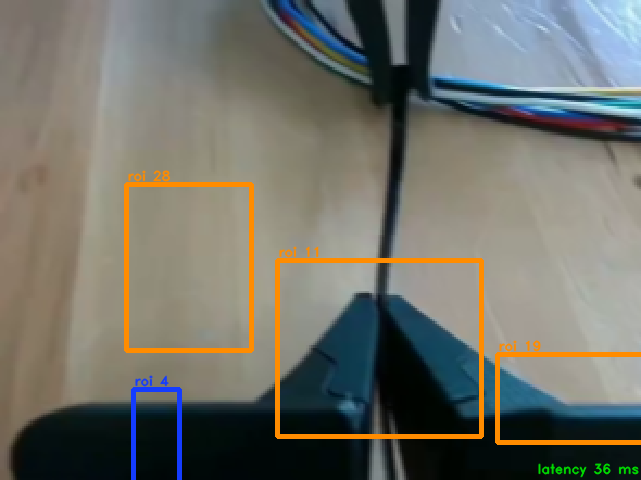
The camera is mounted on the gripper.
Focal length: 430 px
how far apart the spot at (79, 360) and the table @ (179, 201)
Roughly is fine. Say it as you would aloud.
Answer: five centimetres
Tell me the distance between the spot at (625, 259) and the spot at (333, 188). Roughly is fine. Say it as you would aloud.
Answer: nine centimetres
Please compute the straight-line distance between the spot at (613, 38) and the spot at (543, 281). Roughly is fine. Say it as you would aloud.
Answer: eleven centimetres
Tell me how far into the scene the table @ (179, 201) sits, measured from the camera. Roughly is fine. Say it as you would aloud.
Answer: thirteen centimetres
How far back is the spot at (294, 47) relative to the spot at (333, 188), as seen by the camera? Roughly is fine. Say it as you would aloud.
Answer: three centimetres
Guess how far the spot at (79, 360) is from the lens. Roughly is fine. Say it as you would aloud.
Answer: eleven centimetres
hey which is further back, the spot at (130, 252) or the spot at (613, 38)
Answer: the spot at (613, 38)
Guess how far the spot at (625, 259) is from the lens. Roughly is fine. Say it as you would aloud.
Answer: twelve centimetres
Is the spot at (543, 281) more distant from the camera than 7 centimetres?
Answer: yes
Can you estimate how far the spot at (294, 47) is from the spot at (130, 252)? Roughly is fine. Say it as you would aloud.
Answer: nine centimetres
